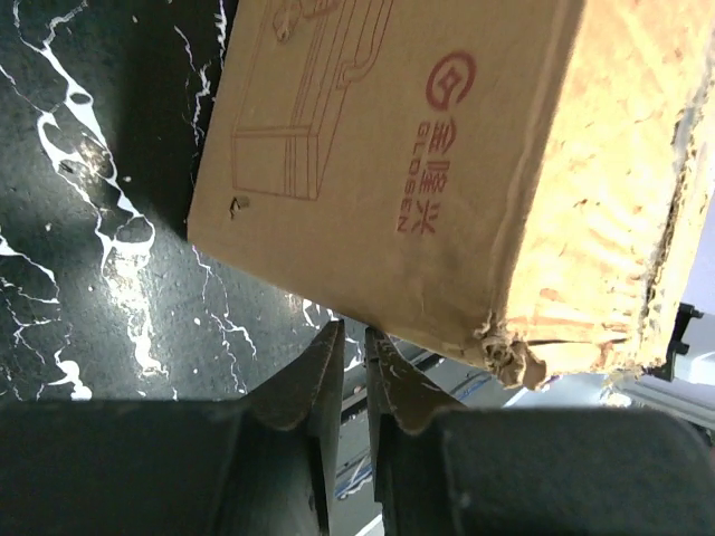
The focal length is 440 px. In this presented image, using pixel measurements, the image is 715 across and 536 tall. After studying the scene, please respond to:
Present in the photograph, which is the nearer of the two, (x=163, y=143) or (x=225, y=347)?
(x=163, y=143)

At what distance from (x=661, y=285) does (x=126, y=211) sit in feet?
0.783

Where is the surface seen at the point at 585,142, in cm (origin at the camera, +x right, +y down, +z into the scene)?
(5.9, -3.4, 11.3)

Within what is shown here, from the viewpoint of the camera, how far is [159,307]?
227mm

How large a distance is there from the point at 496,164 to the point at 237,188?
127 millimetres

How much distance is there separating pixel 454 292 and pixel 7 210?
0.183m

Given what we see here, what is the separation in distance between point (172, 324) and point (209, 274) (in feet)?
0.109

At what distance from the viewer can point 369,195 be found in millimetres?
143

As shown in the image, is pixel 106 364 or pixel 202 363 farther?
pixel 202 363

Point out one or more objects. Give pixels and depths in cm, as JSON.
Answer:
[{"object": "red printed logo", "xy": [453, 84], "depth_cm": 12.4}, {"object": "box", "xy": [447, 168], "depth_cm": 12.2}]

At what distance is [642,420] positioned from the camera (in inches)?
1.31

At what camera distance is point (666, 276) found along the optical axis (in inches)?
6.89

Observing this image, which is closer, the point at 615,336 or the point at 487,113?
the point at 487,113

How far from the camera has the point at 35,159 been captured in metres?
0.179

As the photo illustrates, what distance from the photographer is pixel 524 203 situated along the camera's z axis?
105 millimetres

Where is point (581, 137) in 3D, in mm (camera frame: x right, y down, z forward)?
(57, -34, 111)

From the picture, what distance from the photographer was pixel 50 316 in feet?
0.640

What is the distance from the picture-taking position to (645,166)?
139 millimetres
